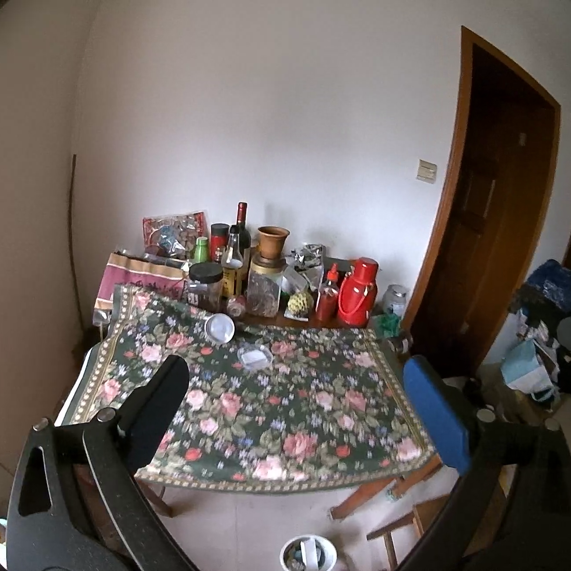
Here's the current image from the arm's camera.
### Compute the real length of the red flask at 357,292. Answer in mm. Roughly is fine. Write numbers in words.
one hundred ninety-five millimetres

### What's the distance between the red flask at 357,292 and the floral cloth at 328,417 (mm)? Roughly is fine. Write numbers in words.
three hundred fifty-five millimetres

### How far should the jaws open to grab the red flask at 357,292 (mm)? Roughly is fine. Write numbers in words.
one hundred one millimetres

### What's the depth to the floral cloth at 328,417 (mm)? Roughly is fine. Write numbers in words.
four hundred seventy-seven millimetres

